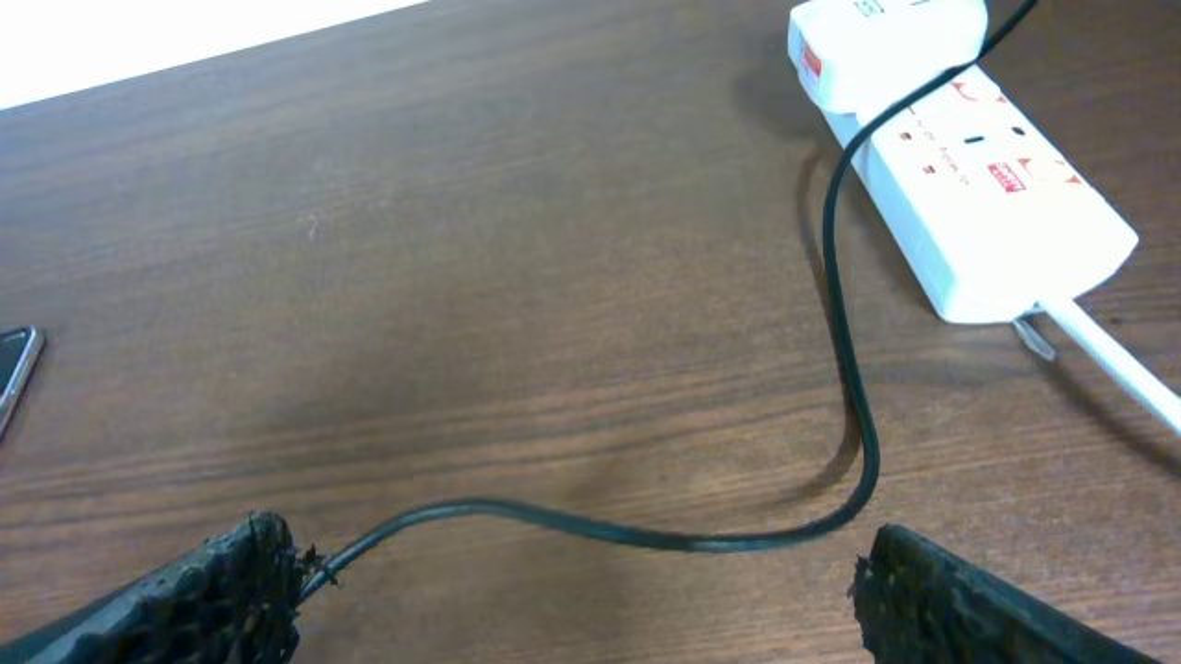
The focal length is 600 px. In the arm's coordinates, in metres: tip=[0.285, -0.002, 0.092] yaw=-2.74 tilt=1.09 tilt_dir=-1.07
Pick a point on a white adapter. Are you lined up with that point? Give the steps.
White adapter: at (1015, 238)
Where the gripper would land if lowered straight down: (650, 657)
Gap right in the image ≈ 0.138 m
Gap up in the image ≈ 0.121 m
Image right, in the arm's axes = (cos(yaw), sin(yaw)) = (cos(-2.74), sin(-2.74)) = (-0.920, -0.391)
Image up, in the arm's axes = (-sin(yaw), cos(yaw)) = (0.391, -0.920)
Move = gap right * image right + gap up * image up = 0.138 * (-0.920, -0.391) + 0.121 * (0.391, -0.920) = (-0.080, -0.165) m
New position = tip + move = (0.285, -0.002) + (-0.080, -0.165) = (0.205, -0.167) m
Distance to move = sqrt((-0.080)^2 + (-0.165)^2) = 0.183 m
Lined up (within 0.02 m)? 0.183 >= 0.02, so no
